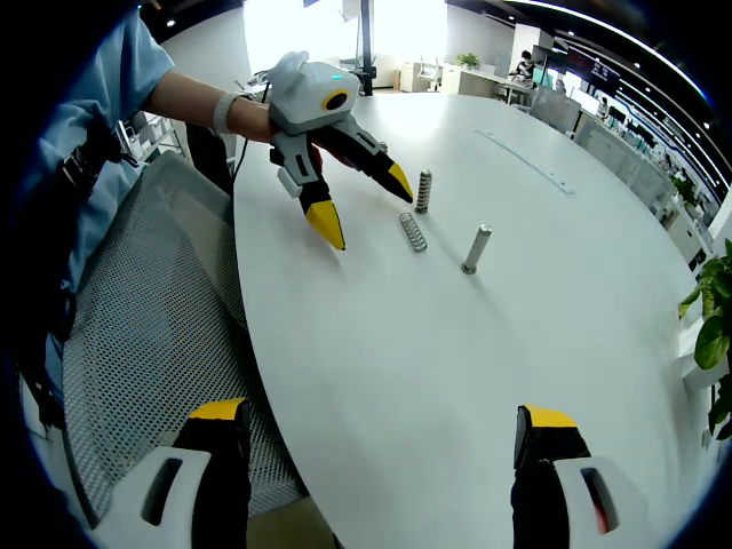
- i need the depth for the point at [189, 273]
A: 8.7 in
B: 27.9 in
C: 15.6 in
- A
- How far is the point at [463, 455] from where the picture was taken?
A: 2.6 in
B: 3.9 in
C: 5.9 in
- C
- The point at [479, 176] from the point at [262, 219], distance?
A: 4.2 in
B: 13.6 in
C: 7.5 in
- B
- For the log: distance between the point at [189, 273] and the point at [463, 455]?
A: 13.1 in
B: 6.0 in
- A
